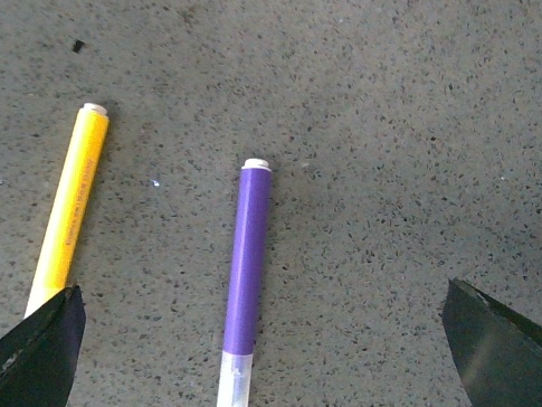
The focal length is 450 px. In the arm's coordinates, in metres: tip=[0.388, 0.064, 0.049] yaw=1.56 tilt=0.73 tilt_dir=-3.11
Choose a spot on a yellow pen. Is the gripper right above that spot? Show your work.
Yellow pen: at (72, 201)
Where the gripper would land: (238, 301)
Error right in the image ≈ -0.086 m
Error up in the image ≈ 0.047 m
Image right, in the arm's axes = (cos(yaw), sin(yaw)) = (cos(1.56), sin(1.56)) = (0.011, 1.000)
Image up, in the arm's axes = (-sin(yaw), cos(yaw)) = (-1.000, 0.011)
Move = error right × image right + error up × image up = -0.086 × (0.011, 1.000) + 0.047 × (-1.000, 0.011) = (-0.048, -0.085) m
Goal = tip + move = (0.388, 0.064) + (-0.048, -0.085) = (0.340, -0.021) m
Distance to move = √((-0.048)² + (-0.085)²) = 0.098 m
Lined up (within 0.02 m)? 0.098 ≥ 0.02, so no
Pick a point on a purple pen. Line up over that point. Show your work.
Purple pen: at (248, 267)
Where the gripper would land: (238, 301)
Error right in the image ≈ 0.005 m
Error up in the image ≈ 0.016 m
Image right, in the arm's axes = (cos(yaw), sin(yaw)) = (cos(1.56), sin(1.56)) = (0.011, 1.000)
Image up, in the arm's axes = (-sin(yaw), cos(yaw)) = (-1.000, 0.011)
Move = error right × image right + error up × image up = 0.005 × (0.011, 1.000) + 0.016 × (-1.000, 0.011) = (-0.016, 0.005) m
Goal = tip + move = (0.388, 0.064) + (-0.016, 0.005) = (0.372, 0.069) m
Distance to move = √((-0.016)² + 0.005²) = 0.017 m
Lined up before the move (within 0.02 m)? 0.017 < 0.02, so yes
